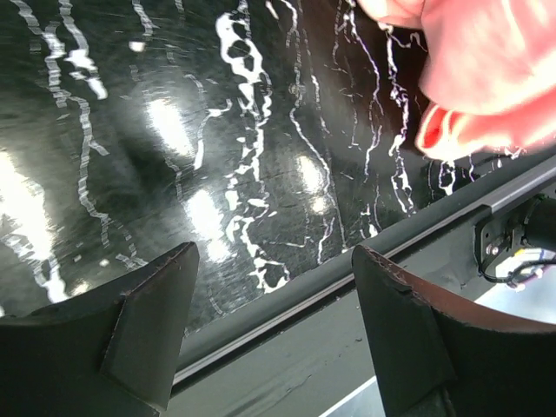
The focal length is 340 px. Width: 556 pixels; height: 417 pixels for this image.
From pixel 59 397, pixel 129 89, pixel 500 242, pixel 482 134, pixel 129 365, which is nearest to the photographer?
pixel 59 397

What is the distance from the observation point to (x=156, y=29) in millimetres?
195

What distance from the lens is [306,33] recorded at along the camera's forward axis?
0.237 meters

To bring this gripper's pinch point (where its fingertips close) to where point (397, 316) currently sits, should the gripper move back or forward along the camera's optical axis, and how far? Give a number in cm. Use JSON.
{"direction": "back", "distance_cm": 5.2}

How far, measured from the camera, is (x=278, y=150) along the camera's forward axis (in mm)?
250

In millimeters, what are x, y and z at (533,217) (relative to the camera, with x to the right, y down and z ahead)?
(309, 7, 406)

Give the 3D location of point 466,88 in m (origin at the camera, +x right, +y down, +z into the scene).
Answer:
(0.126, -0.083, 0.225)

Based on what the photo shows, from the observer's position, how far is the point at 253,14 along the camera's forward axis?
217 mm

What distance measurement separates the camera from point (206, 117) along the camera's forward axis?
0.724 feet

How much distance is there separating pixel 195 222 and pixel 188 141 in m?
0.056

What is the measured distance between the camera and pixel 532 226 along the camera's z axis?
40.6cm

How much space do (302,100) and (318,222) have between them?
3.90 inches

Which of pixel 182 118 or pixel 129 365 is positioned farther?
pixel 182 118

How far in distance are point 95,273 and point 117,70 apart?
0.124 meters

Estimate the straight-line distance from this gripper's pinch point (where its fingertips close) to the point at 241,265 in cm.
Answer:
11.7

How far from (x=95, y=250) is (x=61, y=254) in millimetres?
18

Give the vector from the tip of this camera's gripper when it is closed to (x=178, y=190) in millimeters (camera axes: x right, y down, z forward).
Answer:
(-65, -33, 75)

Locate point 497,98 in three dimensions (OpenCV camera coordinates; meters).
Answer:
(0.143, -0.074, 0.220)

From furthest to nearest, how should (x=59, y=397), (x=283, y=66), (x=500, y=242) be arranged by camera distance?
(x=500, y=242)
(x=283, y=66)
(x=59, y=397)

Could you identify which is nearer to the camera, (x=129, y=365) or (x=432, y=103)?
(x=129, y=365)

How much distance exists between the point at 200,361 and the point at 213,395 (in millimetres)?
33

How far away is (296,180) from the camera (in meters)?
0.264

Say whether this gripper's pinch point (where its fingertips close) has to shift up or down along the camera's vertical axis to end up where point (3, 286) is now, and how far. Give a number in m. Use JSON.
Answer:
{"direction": "down", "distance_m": 0.023}

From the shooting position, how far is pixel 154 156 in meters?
0.212

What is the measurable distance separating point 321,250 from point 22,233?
0.690ft

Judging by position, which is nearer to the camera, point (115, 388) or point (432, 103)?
point (115, 388)

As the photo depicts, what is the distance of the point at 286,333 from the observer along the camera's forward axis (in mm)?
297
